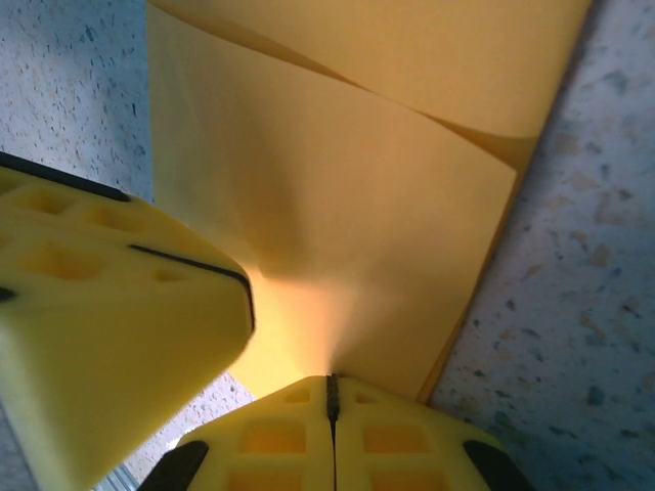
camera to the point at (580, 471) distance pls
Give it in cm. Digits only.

6.1

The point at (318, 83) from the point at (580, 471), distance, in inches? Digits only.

3.0

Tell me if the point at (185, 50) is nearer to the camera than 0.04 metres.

no

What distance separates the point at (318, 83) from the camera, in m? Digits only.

0.071

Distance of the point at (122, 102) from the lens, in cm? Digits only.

12.1

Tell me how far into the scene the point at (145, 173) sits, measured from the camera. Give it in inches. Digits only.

4.9

